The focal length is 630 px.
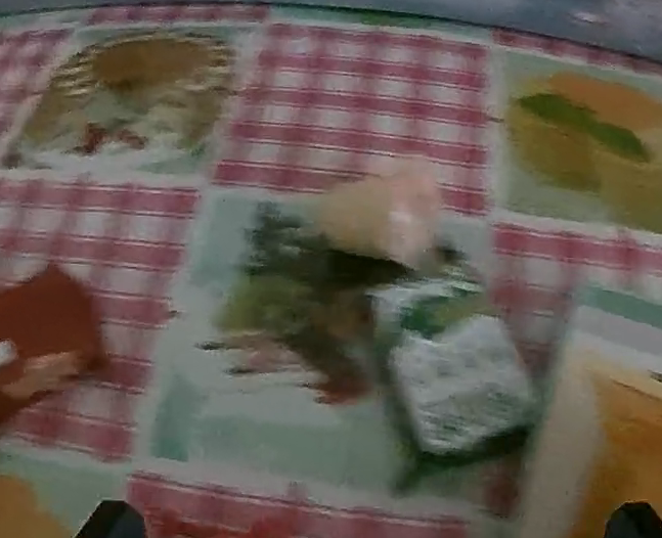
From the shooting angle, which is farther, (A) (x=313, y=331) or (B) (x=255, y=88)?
(B) (x=255, y=88)

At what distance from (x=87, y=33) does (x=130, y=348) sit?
0.218 m

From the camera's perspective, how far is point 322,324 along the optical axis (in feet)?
0.776

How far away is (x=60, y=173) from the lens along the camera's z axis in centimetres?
28.2

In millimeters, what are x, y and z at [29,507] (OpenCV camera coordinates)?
(-113, 84, 200)

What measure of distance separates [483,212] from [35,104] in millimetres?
242

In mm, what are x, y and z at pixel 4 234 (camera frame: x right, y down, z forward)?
(-152, -19, 266)

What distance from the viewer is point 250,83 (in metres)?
0.309

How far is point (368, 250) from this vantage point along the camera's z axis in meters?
0.228

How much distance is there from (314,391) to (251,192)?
3.75 inches

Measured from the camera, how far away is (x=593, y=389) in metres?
0.190

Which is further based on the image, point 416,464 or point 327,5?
point 327,5

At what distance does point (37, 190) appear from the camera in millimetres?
278

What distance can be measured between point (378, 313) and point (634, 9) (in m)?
0.243

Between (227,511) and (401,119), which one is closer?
(227,511)

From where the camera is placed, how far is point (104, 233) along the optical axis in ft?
0.864

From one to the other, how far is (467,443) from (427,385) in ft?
0.074

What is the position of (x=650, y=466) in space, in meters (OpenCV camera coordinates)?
(0.093, 0.056, 0.160)

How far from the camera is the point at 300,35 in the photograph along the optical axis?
1.080ft

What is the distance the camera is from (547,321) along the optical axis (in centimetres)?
23.5

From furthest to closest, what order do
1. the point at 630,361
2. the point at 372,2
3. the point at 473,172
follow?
the point at 372,2 > the point at 473,172 > the point at 630,361

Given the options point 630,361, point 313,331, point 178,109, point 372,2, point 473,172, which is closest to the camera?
point 630,361

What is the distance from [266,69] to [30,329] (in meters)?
0.178
